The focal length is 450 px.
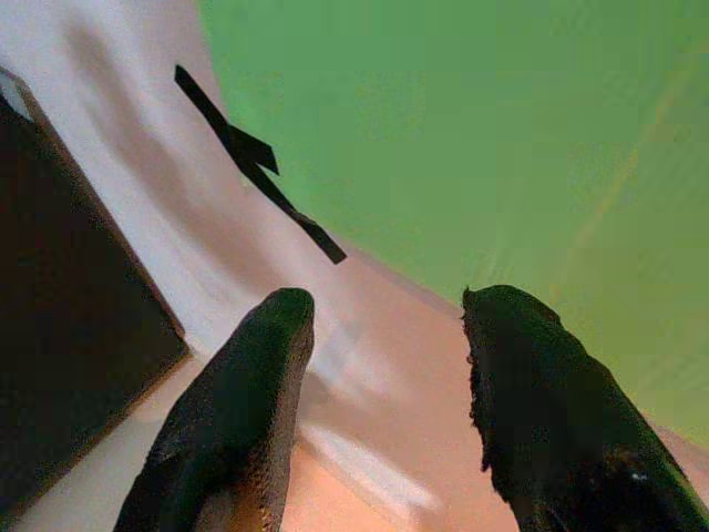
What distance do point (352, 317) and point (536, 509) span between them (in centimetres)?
20.1

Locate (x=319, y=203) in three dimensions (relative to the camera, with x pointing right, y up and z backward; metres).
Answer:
(-0.015, 0.027, -0.205)

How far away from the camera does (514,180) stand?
0.419ft

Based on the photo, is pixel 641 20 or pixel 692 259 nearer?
pixel 641 20

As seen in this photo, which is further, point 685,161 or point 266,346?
point 685,161

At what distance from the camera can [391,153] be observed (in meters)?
0.152

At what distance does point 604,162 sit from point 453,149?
42mm

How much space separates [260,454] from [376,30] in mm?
115

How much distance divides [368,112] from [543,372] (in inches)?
4.16

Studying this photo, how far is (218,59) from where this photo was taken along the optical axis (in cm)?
18.4

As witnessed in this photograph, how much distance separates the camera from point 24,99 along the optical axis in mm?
401

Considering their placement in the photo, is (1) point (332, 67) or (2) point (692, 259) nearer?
(2) point (692, 259)

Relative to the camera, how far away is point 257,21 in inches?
6.05

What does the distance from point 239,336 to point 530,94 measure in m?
0.089

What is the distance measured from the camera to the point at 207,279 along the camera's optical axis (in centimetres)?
43.0

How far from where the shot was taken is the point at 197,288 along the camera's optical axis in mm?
479

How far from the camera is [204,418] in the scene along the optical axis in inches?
2.47

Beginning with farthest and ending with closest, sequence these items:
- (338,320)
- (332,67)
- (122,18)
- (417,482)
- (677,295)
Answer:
(417,482)
(338,320)
(122,18)
(332,67)
(677,295)

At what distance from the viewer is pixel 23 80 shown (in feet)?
1.228

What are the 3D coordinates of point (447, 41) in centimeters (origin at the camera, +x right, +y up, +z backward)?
(2.5, 5.7, -11.5)

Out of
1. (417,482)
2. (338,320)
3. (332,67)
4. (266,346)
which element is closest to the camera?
(266,346)

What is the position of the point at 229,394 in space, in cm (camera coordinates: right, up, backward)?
(-1.8, -1.9, -6.6)

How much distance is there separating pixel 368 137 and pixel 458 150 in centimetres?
3.5
